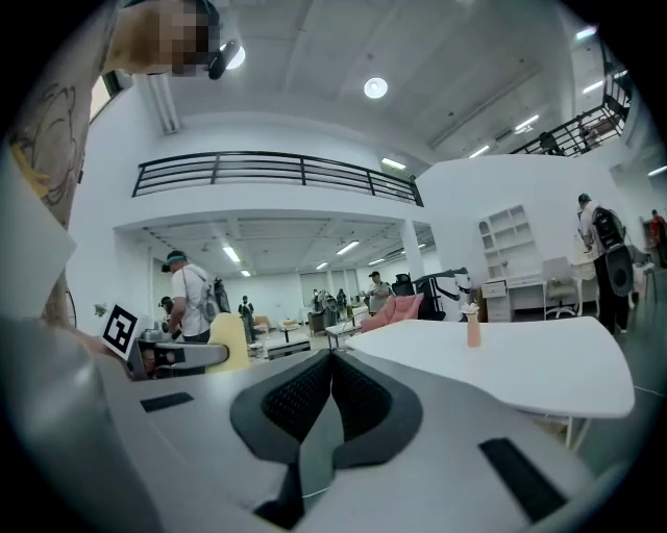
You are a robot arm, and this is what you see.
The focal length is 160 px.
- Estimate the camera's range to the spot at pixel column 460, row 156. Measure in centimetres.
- about 494.5 centimetres
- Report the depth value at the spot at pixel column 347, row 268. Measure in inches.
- about 243.1 inches
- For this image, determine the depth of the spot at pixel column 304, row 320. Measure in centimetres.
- about 635.3 centimetres
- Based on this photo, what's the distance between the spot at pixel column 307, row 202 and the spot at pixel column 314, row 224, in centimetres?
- about 99.9 centimetres
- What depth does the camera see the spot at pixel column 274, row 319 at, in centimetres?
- about 591.2 centimetres
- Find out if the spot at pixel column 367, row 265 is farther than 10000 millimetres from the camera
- no
